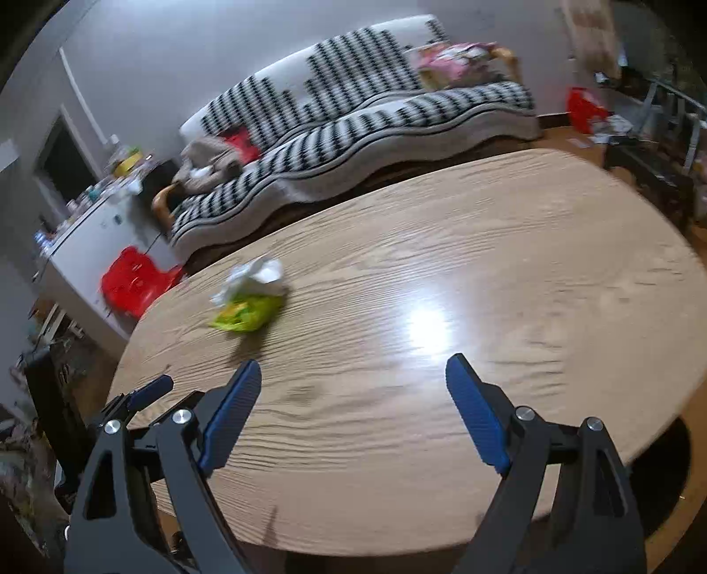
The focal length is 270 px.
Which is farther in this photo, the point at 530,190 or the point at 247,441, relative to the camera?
the point at 530,190

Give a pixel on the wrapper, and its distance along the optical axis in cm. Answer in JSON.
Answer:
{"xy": [245, 314], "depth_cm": 31.9}

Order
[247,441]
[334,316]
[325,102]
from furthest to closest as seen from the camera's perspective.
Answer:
1. [325,102]
2. [334,316]
3. [247,441]

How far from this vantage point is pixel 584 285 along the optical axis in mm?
211

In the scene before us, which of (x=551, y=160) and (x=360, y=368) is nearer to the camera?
(x=360, y=368)

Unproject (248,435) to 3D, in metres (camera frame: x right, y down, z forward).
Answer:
(-0.116, 0.161, 0.251)

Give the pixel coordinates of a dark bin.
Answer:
(667,481)

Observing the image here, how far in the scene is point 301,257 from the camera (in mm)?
439

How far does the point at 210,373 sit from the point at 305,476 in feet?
0.722

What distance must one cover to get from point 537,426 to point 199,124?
1737 mm

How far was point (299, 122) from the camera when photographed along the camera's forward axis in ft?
3.783

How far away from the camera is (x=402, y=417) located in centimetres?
21.2

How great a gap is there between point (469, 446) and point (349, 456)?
0.101m

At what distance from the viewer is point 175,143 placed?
1.286m

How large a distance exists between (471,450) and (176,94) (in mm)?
2037

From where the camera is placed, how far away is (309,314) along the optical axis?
34.3 centimetres

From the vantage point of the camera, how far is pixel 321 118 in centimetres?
114.1

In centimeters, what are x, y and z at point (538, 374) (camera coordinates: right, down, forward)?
(15.8, 7.2, 18.5)

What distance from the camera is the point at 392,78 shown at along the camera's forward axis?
1.031 metres
